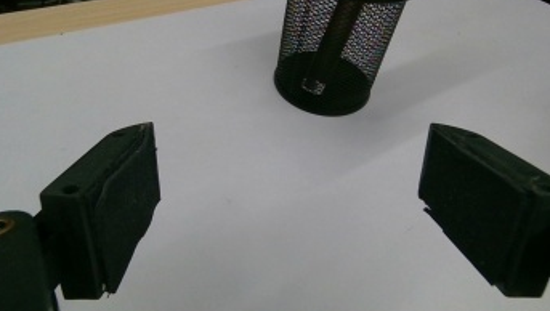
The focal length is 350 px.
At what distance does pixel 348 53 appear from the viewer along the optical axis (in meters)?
0.236

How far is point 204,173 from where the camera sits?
225 millimetres

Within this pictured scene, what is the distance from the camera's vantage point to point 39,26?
342 mm

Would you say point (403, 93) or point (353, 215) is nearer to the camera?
point (353, 215)

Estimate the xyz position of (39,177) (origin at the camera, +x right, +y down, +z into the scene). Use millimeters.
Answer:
(-143, 13, 207)

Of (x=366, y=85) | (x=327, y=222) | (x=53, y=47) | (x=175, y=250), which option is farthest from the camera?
(x=53, y=47)

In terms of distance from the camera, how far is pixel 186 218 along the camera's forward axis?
0.202 meters

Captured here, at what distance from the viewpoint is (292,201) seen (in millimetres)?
220

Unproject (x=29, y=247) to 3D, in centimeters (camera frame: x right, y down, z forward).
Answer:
(-4.2, 1.6, 5.8)

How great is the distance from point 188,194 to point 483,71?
31.5cm

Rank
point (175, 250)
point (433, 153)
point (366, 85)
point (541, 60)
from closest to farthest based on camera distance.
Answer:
1. point (433, 153)
2. point (175, 250)
3. point (366, 85)
4. point (541, 60)

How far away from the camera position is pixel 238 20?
35.7 cm

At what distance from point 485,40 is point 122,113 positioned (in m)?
0.390

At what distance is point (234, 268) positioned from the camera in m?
0.187

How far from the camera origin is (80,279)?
7.2cm

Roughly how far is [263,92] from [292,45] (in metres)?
0.050

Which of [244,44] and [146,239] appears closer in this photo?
[146,239]

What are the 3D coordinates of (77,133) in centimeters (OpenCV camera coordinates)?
(-13.4, -1.5, 23.3)

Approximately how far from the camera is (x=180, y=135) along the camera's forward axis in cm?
24.4

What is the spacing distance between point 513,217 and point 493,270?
0.046ft

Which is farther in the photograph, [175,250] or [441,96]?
[441,96]

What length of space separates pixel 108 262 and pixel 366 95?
0.242m

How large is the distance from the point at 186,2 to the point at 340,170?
0.299m
